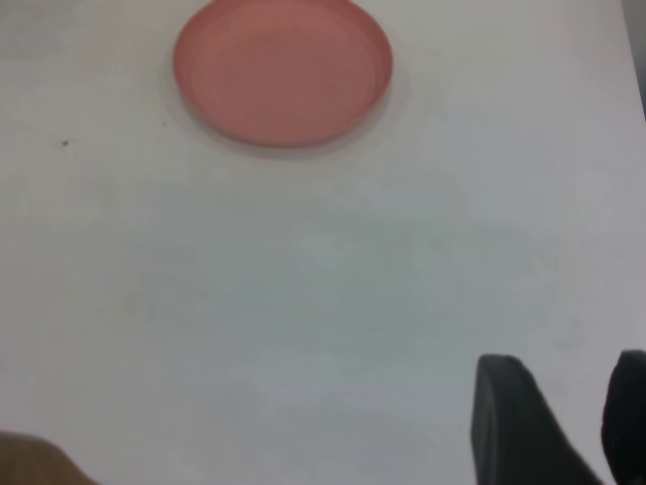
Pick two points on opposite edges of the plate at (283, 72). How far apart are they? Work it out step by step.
Actual size ≈ 20.0 cm
Opposite edges: (175, 73), (391, 73)
Size in the image = 391 - 175 = 216 px
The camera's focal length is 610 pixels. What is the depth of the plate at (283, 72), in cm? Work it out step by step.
Distance = focal length · actual size / size in the image = 610 · 20.0 / 216 = 56.5 cm
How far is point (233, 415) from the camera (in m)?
0.427
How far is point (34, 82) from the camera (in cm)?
57.2
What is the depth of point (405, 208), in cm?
51.6
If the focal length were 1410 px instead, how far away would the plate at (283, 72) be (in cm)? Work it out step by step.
Distance = focal length · actual size / size in the image = 1410 · 20.0 / 216 = 130.6 cm
